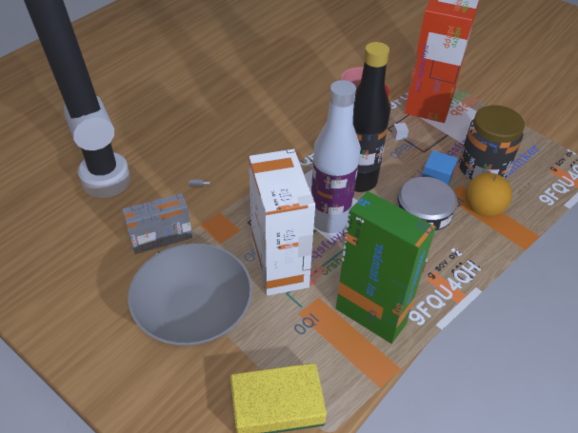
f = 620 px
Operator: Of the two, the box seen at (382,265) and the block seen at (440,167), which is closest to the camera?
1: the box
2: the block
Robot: 1
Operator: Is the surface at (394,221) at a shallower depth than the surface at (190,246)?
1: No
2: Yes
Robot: 2
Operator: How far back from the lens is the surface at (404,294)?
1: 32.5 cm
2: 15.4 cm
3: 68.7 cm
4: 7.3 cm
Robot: 3
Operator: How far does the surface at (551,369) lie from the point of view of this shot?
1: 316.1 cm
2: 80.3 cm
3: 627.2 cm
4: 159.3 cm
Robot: 4
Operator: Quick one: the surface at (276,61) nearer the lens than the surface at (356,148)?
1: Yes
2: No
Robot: 2
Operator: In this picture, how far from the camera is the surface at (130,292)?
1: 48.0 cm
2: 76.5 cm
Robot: 2
